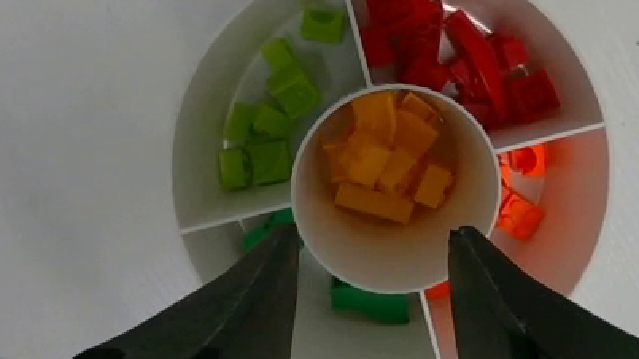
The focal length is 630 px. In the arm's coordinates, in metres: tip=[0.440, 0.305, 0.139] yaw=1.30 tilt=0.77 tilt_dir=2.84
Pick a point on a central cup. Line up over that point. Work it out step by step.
Central cup: pixel (379, 256)
Spot straight below the gripper: (368, 179)
Error right in the image ≈ 0.003 m
Error up in the image ≈ -0.020 m
Image right, in the arm's axes = (cos(yaw), sin(yaw)) = (cos(1.30), sin(1.30)) = (0.267, 0.964)
Image up, in the arm's axes = (-sin(yaw), cos(yaw)) = (-0.964, 0.267)
Move = error right × image right + error up × image up = 0.003 × (0.267, 0.964) + (-0.020) × (-0.964, 0.267) = (0.020, -0.002) m
Goal = tip + move = (0.440, 0.305) + (0.020, -0.002) = (0.460, 0.303) m
Length of the move = √(0.020² + (-0.002)²) = 0.02010 m
Lined up already (within 0.02 m)? 0.02010 ≥ 0.02, so no
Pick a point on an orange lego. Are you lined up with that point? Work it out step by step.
Orange lego: pixel (353, 197)
Spot straight below the gripper: (368, 179)
Error right in the image ≈ -0.006 m
Error up in the image ≈ -0.008 m
Image right, in the arm's axes = (cos(yaw), sin(yaw)) = (cos(1.30), sin(1.30)) = (0.267, 0.964)
Image up, in the arm's axes = (-sin(yaw), cos(yaw)) = (-0.964, 0.267)
Move = error right × image right + error up × image up = -0.006 × (0.267, 0.964) + (-0.008) × (-0.964, 0.267) = (0.006, -0.008) m
Goal = tip + move = (0.440, 0.305) + (0.006, -0.008) = (0.446, 0.297) m
Length of the move = √(0.006² + (-0.008)²) = 0.010 m
Lined up (within 0.02 m)? 0.010 < 0.02, so yes
